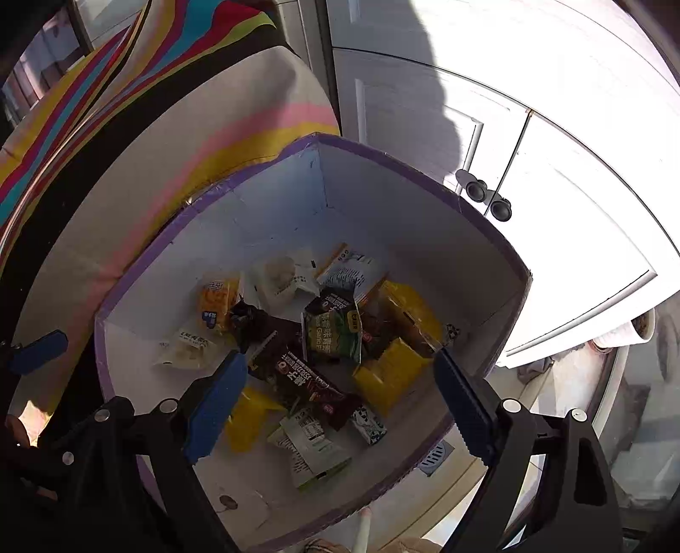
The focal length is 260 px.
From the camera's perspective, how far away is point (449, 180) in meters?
0.313

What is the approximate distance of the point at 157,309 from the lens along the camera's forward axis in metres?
0.235

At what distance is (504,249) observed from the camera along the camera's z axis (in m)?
0.168

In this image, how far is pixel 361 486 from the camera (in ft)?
0.412

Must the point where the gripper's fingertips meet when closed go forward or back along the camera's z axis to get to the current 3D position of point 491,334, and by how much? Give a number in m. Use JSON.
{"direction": "forward", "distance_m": 0.038}

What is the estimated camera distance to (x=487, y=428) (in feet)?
0.206

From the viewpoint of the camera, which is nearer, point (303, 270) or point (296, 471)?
point (296, 471)

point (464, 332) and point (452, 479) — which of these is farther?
point (452, 479)

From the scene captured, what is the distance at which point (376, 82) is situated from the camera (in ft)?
0.864

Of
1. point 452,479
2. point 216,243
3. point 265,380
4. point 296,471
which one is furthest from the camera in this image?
point 452,479

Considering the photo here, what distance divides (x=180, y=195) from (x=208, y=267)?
8.9 cm

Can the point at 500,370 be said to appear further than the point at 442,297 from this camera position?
Yes

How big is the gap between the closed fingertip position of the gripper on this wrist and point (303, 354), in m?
0.114

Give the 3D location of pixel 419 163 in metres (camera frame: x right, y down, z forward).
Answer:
(0.111, -0.171, 0.334)

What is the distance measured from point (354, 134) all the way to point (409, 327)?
319 mm

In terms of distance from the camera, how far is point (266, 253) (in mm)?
308

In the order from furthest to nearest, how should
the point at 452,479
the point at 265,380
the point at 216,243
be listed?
the point at 452,479 → the point at 216,243 → the point at 265,380

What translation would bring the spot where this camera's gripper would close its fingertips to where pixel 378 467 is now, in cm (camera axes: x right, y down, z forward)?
(2.3, 8.4, 1.1)

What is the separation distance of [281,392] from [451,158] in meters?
0.330

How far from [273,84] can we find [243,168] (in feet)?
0.268

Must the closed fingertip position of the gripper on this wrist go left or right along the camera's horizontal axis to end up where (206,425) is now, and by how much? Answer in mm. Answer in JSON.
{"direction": "left", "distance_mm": 47}

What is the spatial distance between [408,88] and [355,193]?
15.3 cm

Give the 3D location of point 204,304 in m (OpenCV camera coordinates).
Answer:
(-0.144, 0.022, 0.248)

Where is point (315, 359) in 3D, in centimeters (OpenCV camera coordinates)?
(-2.4, 7.0, 23.5)

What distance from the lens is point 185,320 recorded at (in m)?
0.277

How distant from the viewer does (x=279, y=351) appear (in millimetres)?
231

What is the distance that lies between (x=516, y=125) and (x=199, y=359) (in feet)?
1.333
